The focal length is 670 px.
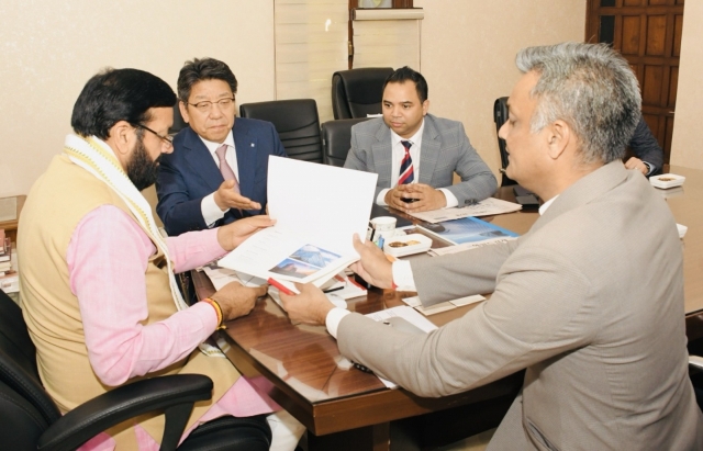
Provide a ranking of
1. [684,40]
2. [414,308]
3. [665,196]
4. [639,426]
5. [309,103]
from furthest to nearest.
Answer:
[684,40] → [309,103] → [665,196] → [414,308] → [639,426]

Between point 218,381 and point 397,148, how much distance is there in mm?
1621

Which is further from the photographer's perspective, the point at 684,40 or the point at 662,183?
the point at 684,40

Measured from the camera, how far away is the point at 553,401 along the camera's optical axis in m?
1.33

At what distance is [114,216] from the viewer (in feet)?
4.91

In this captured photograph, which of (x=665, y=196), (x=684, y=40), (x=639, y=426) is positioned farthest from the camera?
(x=684, y=40)

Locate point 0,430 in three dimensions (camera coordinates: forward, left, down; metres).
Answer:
(1.36, 0.71, 0.41)

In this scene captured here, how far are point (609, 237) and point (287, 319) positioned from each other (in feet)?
2.70

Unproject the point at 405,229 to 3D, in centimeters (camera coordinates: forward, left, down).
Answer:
(235, -19, 2)

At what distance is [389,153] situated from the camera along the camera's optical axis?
3023 millimetres

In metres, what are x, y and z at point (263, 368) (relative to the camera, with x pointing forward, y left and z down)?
(1.47, 0.19, 0.31)

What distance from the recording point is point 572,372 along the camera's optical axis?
128 cm

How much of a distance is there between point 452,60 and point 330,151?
8.26ft

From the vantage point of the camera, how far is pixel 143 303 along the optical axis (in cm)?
152

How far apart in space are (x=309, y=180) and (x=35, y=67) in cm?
278

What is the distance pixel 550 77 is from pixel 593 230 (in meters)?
0.33

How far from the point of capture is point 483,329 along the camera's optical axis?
1.22m

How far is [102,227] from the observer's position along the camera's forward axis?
4.83 ft

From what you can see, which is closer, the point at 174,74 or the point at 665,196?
the point at 665,196

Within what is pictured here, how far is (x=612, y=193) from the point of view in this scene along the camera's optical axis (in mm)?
1281

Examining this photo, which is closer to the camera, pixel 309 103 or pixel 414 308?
pixel 414 308

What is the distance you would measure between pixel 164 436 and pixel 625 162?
2.72 metres

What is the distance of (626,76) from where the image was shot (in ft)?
4.28
